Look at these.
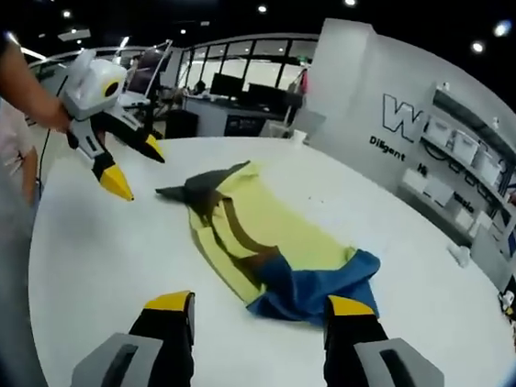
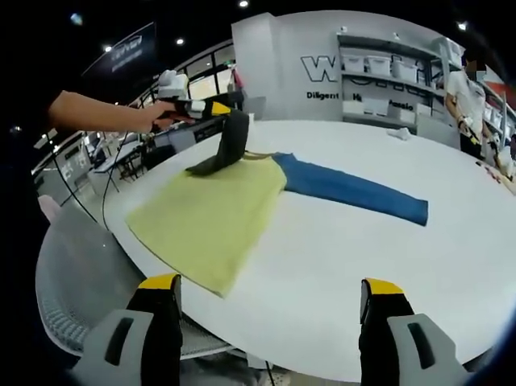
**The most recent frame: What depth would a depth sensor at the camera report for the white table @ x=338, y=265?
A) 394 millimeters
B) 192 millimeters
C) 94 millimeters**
B

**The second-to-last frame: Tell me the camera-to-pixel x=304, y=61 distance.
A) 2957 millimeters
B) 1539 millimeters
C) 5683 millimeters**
A

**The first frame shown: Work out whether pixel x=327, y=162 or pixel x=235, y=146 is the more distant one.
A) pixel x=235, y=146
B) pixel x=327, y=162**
B

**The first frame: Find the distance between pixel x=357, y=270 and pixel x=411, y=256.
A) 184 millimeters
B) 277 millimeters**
B

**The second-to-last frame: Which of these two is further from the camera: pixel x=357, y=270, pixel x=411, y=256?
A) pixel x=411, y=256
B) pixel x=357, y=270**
A

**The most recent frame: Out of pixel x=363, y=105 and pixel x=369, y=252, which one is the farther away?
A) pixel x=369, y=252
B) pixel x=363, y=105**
B

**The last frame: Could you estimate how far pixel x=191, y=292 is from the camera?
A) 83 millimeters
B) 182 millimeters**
B

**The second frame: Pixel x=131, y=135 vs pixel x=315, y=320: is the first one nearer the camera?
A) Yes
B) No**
B

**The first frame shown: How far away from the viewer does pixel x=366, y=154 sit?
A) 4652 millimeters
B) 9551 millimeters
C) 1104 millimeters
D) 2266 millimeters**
D

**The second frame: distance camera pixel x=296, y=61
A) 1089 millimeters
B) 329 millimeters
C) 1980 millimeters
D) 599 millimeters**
C

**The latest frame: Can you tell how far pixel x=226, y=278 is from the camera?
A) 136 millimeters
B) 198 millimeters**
B

